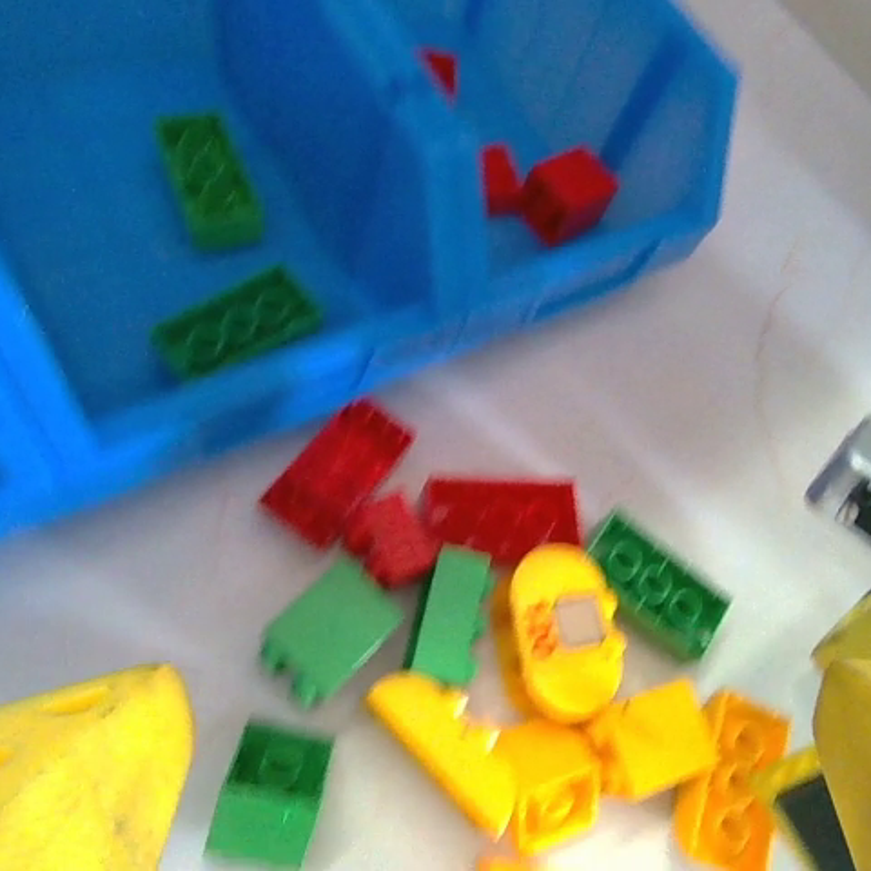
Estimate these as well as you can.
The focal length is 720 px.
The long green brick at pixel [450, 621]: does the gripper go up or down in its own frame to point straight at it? down
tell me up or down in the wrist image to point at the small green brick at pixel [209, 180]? up
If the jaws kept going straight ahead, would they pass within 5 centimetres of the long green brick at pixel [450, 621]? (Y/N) N
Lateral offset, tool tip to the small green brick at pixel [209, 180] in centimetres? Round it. 13 centimetres to the left
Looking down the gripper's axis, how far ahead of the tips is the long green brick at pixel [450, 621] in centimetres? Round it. 13 centimetres
